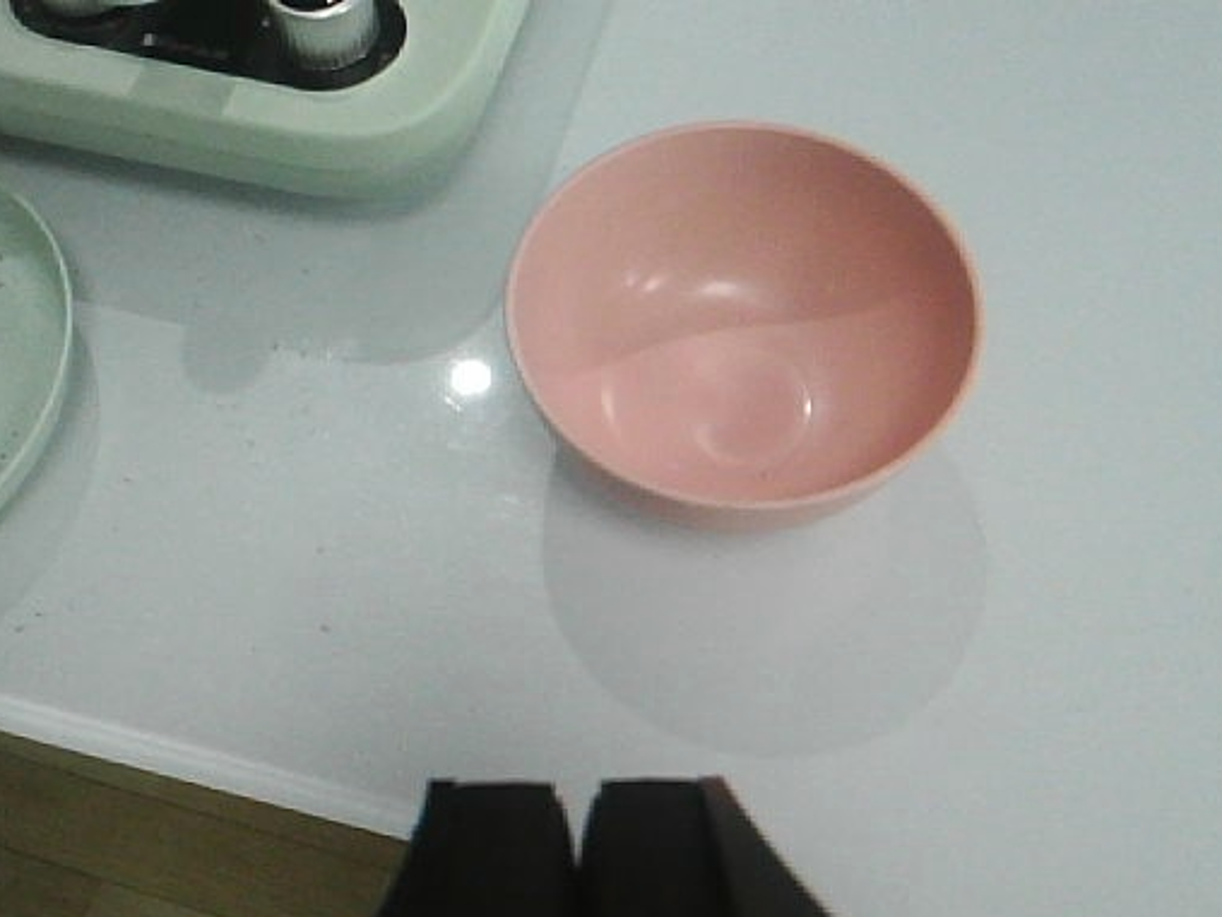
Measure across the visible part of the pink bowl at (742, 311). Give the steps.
Real size ≈ 13.1 cm
Opposite edges: (508, 311), (977, 322)
Size in pixels = √((977 − 508)² + (322 − 311)²) = 469 px
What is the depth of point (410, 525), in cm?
37.3
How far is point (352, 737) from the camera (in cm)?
34.3
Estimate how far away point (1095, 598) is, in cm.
35.5
